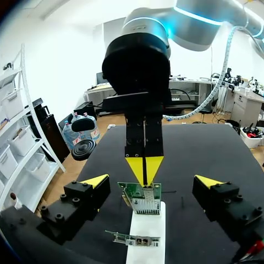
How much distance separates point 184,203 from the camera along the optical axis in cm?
23.0

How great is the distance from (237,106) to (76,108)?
10.123 feet

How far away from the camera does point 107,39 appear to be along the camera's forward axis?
7.663 feet

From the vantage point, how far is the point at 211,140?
1.332ft

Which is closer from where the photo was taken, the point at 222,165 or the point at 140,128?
the point at 140,128

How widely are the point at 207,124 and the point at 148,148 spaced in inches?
20.65

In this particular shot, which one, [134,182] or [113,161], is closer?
[134,182]

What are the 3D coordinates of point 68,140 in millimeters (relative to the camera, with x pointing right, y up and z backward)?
(-1099, -126, -1751)

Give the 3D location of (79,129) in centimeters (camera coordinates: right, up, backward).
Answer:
(-65.4, 2.6, -131.3)

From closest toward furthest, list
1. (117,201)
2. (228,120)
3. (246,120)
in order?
(117,201)
(246,120)
(228,120)

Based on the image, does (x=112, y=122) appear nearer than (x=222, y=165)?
No

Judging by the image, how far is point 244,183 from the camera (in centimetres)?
20.0

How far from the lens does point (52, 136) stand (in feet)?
4.669

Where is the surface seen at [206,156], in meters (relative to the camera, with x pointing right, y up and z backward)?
(0.266, -0.087, -0.345)

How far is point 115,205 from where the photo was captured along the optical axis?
0.869 feet

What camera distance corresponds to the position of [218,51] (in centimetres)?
170.6

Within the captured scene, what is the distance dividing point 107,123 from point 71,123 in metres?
0.807

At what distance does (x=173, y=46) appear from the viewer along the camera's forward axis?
6.589 ft

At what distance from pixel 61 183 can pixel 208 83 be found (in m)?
3.081

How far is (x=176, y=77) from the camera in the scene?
210.6 centimetres

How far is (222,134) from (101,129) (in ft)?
7.146

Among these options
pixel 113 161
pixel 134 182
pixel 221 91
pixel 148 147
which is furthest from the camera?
pixel 221 91

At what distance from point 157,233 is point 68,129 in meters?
1.878
